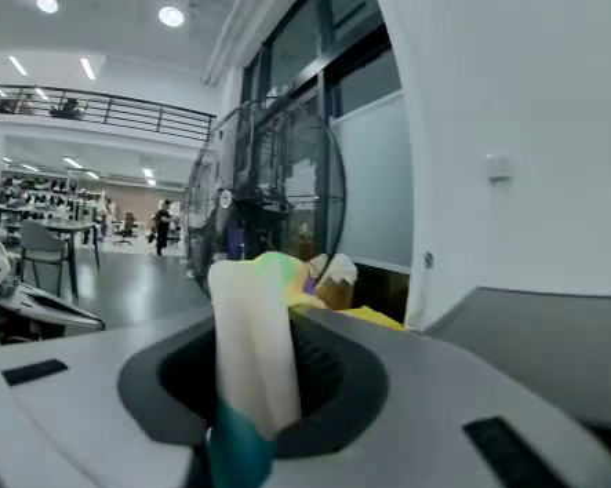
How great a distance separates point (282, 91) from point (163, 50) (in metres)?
4.07

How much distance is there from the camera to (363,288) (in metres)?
1.75

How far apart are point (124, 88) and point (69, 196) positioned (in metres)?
3.04

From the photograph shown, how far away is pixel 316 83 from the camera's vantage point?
185.9 cm

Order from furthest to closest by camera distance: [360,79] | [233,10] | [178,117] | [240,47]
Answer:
[178,117] > [240,47] > [233,10] > [360,79]

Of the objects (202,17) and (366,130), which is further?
(202,17)

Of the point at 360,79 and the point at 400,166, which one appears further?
the point at 360,79

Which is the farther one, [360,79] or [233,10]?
[233,10]

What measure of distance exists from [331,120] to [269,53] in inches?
110.58

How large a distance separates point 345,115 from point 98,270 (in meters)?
3.94

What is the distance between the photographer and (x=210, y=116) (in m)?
4.40

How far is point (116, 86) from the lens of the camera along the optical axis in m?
2.81

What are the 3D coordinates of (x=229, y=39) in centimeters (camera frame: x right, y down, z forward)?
(-136.0, -413.5, 277.9)

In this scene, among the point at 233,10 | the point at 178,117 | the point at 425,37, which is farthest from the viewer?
the point at 178,117

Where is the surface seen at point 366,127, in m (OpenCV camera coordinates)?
(0.522, -0.905, 1.518)

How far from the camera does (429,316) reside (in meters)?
0.90

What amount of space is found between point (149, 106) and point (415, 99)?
568.7 centimetres

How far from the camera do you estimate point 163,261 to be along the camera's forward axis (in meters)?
3.73

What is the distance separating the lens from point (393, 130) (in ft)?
4.38

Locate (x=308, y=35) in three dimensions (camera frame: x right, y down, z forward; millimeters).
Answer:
(196, -2815, 2023)

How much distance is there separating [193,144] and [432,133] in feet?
16.45

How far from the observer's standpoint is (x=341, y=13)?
5.200ft

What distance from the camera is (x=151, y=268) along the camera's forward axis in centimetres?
310.8
